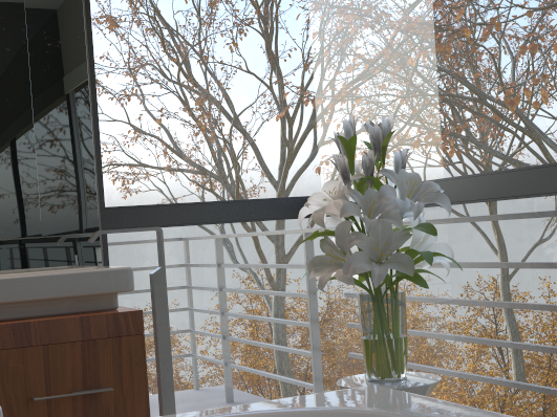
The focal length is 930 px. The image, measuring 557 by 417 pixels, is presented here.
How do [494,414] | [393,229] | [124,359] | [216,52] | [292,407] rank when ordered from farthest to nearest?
[216,52], [124,359], [393,229], [292,407], [494,414]

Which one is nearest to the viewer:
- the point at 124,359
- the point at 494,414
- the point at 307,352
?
the point at 494,414

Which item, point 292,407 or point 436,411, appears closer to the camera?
point 436,411

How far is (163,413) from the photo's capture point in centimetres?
333

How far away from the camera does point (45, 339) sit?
117 inches

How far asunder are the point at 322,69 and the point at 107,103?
18049 millimetres

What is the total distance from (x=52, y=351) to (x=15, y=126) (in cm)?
91

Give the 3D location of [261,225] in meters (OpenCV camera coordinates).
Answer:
(-0.47, 0.48, 25.34)

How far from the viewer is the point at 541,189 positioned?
279 centimetres

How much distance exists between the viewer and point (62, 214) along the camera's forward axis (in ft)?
11.5

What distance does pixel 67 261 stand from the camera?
349 cm

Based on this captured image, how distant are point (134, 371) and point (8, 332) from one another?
446mm

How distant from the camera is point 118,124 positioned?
6.13 m

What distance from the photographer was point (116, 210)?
361cm

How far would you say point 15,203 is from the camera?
134 inches

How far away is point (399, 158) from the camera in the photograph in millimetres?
2761

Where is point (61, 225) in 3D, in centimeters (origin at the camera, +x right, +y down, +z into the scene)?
(-82, 7, 349)

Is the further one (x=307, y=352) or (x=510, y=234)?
(x=307, y=352)

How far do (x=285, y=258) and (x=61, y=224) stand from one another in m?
22.1

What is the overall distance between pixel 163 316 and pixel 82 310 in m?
0.33

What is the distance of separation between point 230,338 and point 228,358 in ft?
1.18

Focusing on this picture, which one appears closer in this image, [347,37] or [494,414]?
[494,414]

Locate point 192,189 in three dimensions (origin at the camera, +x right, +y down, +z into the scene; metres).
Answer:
(-0.58, -0.13, 6.27)
